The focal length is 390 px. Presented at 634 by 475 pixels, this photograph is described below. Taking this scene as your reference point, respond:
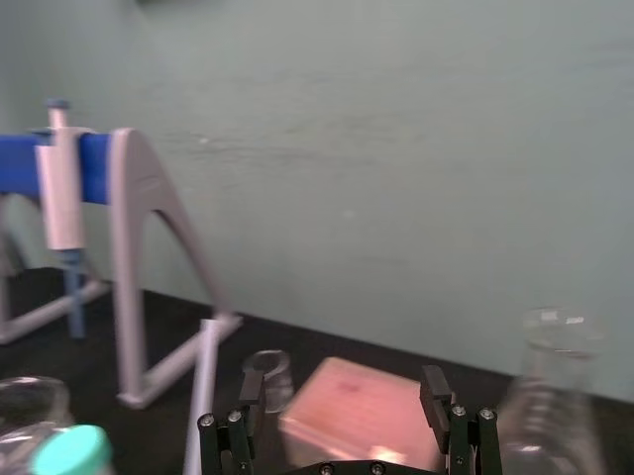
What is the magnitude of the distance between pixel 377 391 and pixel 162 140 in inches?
29.48

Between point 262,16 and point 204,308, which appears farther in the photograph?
point 262,16

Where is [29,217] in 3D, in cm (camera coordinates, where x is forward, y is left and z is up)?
(134.1, 101.3, 9.3)

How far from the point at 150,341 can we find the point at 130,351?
0.13 metres

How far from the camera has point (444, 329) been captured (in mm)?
723

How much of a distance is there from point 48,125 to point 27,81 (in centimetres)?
11.1

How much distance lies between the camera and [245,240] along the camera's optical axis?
0.86 metres

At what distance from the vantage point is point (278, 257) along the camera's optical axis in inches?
33.09

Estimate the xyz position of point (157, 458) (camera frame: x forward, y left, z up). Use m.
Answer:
(0.351, 0.149, -0.195)

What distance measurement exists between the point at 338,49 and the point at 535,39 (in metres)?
0.27

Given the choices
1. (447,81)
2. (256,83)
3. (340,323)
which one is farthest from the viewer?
(340,323)

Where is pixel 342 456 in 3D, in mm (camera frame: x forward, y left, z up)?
(287, -16, -158)

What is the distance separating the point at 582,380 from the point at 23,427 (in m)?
0.39

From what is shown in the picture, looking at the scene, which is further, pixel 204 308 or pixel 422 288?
pixel 422 288

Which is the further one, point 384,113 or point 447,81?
point 384,113

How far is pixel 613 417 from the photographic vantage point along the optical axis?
1.132 feet

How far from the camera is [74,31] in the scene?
849 mm

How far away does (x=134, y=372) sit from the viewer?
0.40 m

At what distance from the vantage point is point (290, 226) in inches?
31.10

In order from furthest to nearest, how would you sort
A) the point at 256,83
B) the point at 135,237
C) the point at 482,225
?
the point at 256,83
the point at 482,225
the point at 135,237

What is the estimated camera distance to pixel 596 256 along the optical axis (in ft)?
1.82

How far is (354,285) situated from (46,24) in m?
0.91

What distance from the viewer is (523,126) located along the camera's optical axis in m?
0.53
